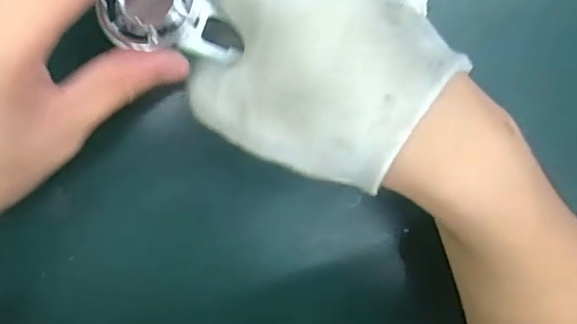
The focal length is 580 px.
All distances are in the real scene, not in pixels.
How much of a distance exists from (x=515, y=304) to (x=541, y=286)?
0.080 ft

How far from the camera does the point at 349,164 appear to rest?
0.737 feet

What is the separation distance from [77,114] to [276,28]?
79mm

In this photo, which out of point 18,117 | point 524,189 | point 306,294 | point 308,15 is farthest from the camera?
point 306,294

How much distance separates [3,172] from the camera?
0.607 ft

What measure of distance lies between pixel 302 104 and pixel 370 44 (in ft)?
0.11

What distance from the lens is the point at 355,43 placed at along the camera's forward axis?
0.706 ft

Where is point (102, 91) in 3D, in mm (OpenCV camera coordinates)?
(-68, -26, 206)

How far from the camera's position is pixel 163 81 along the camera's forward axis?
8.55 inches

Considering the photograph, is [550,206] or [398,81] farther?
[550,206]

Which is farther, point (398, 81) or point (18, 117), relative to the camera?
point (398, 81)

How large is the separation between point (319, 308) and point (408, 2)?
18.1cm

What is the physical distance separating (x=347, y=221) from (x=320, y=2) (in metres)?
0.15

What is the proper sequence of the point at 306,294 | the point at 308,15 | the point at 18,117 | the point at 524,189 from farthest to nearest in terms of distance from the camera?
1. the point at 306,294
2. the point at 524,189
3. the point at 308,15
4. the point at 18,117

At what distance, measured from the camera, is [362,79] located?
215mm

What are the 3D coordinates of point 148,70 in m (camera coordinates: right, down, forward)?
(-0.053, -0.035, 0.214)

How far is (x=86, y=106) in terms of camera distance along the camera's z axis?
7.98 inches

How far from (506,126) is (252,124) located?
0.10 meters

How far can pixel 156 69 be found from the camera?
0.21 m

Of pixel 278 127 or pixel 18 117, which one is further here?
pixel 278 127

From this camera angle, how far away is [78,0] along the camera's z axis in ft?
0.56

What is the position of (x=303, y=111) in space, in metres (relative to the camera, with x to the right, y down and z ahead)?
(0.005, -0.019, 0.220)

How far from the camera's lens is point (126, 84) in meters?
0.21
